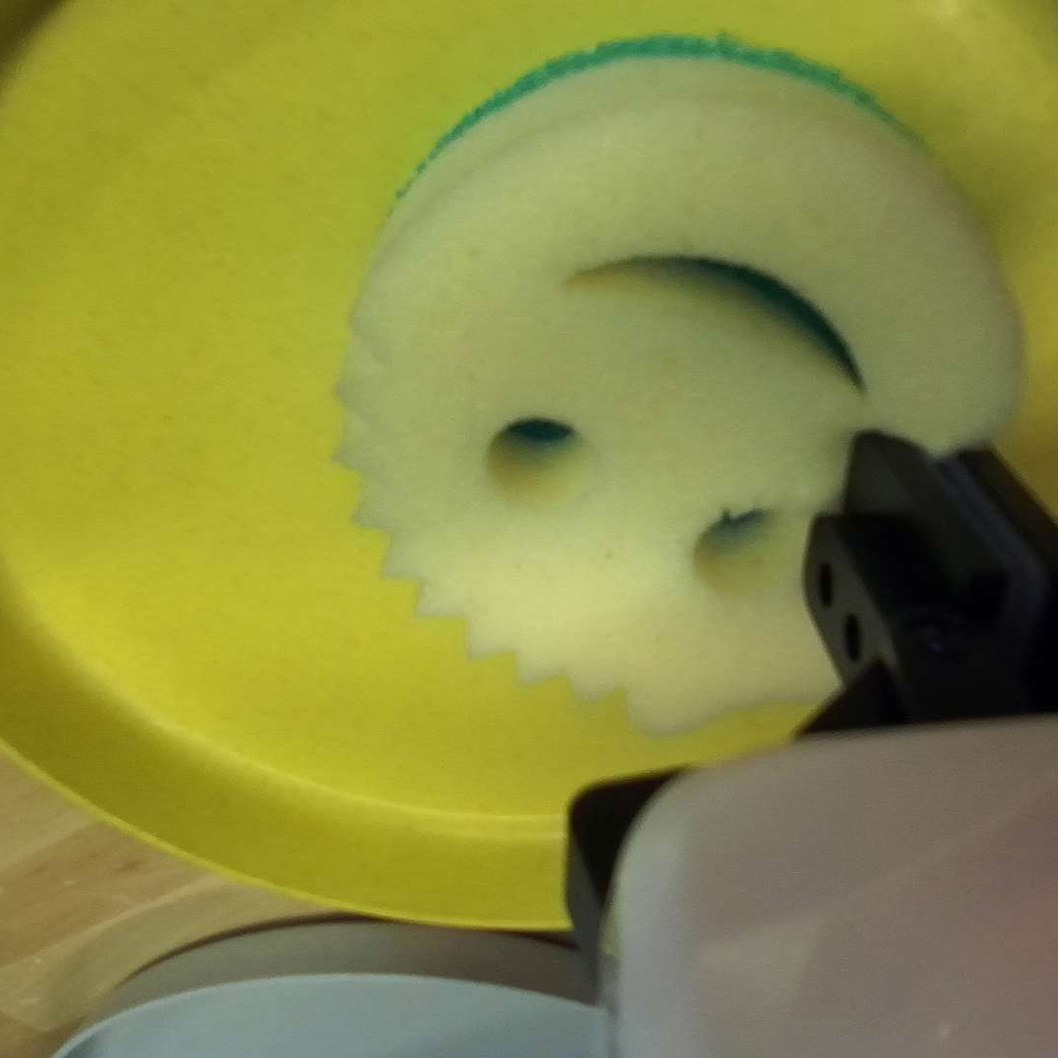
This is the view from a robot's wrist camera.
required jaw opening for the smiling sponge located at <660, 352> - 3.0 inches
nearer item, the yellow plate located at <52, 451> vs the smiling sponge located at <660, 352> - the smiling sponge
